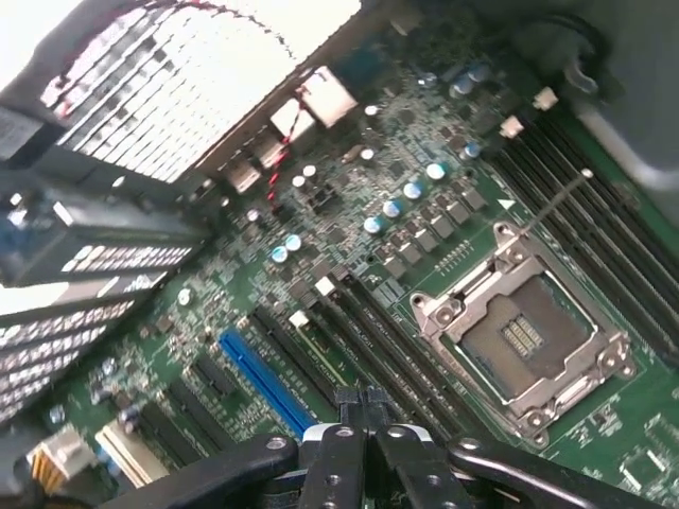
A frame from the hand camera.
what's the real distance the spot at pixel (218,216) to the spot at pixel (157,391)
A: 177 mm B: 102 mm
B

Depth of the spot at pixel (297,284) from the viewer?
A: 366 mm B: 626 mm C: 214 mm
C

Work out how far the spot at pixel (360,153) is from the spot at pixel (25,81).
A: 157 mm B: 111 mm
A

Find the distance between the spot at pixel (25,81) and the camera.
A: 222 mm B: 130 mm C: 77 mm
C

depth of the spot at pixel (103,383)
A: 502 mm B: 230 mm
B

